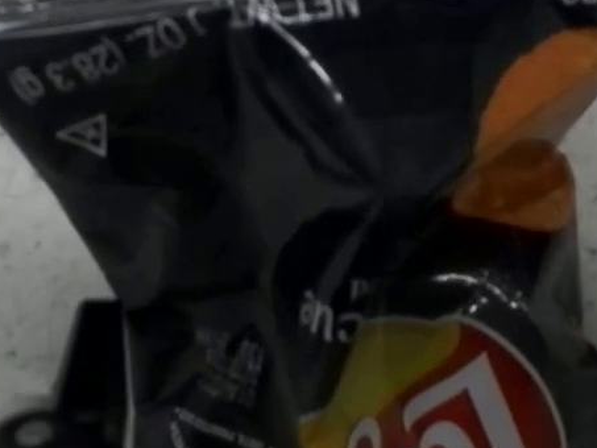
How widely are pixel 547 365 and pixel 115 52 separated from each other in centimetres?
9.6

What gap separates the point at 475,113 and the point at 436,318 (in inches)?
1.73

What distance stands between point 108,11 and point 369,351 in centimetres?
7.3

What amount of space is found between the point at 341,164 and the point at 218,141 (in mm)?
21

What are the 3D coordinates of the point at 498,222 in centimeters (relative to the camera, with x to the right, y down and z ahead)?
(3.7, 0.0, 18.5)

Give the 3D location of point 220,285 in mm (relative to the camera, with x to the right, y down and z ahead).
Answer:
(-14, 11, 174)

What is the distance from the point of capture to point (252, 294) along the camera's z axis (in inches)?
6.68

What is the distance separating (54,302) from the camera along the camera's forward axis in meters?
0.205

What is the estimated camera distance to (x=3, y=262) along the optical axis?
0.202m

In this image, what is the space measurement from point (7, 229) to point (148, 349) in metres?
0.042

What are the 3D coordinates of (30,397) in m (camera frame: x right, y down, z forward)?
(-0.060, 0.039, 0.210)

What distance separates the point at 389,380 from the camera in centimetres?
17.3

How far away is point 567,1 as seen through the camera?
5.89 inches

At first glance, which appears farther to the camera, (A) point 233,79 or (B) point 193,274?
(B) point 193,274

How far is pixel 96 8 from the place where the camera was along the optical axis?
0.464 ft

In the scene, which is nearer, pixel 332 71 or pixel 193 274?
pixel 332 71

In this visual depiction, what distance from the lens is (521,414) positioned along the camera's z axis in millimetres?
177

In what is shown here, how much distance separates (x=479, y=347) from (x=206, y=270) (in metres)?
0.051

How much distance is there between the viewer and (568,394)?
0.590 ft

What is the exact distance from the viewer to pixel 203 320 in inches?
7.05
